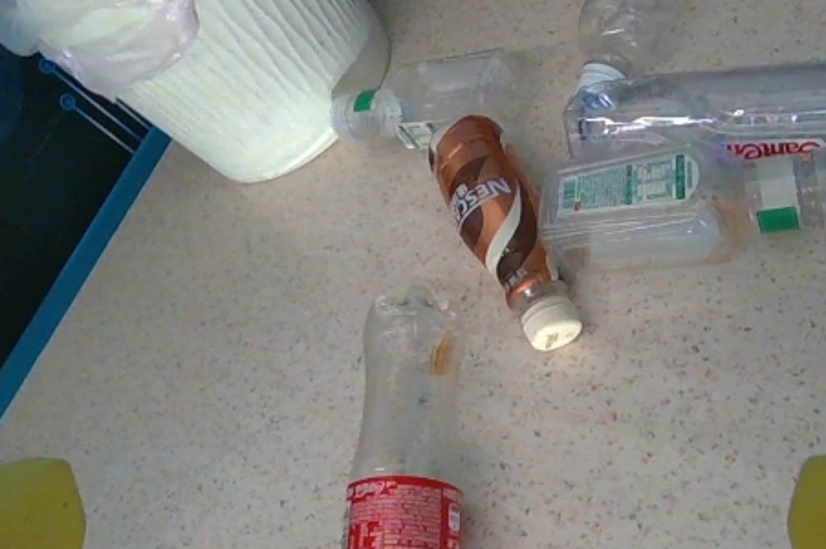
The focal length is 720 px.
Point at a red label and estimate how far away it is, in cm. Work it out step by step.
Pixel: (402, 516)
Edges: (347, 523), (460, 529)
Span in pixels = sqrt((460 - 347)**2 + (529 - 523)**2) = 113 px
Real span ~ 5.7 cm
Distance from the camera = focal length * real span / span in pixels = 720 * 5.7 / 113 = 36.3 cm
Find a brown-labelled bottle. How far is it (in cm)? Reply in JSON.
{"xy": [489, 200], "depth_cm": 44.0}
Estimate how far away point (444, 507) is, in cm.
36.0
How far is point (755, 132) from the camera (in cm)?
38.8
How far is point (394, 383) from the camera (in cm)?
43.4
